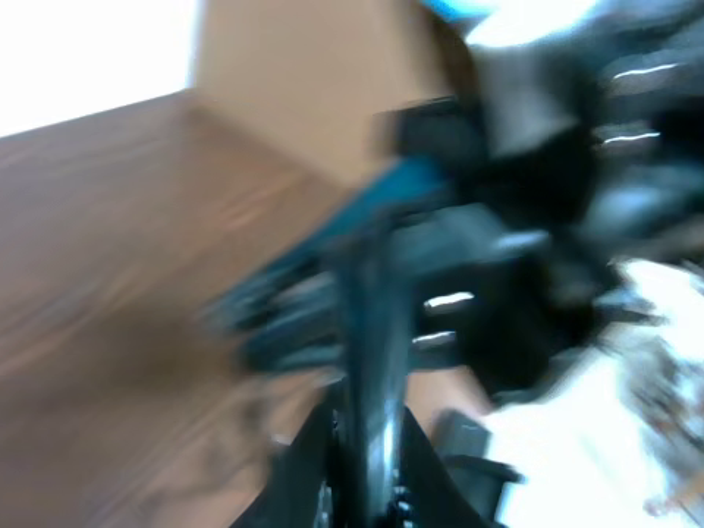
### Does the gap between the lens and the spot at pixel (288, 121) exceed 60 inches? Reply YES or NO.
NO

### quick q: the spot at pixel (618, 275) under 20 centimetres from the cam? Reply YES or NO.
YES

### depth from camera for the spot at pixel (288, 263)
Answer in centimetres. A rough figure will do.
approximately 14 centimetres

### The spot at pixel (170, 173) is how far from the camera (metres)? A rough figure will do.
approximately 0.77 metres

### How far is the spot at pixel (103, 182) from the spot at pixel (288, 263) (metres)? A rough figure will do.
approximately 0.67 metres

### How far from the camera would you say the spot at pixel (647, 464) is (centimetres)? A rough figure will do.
approximately 181 centimetres

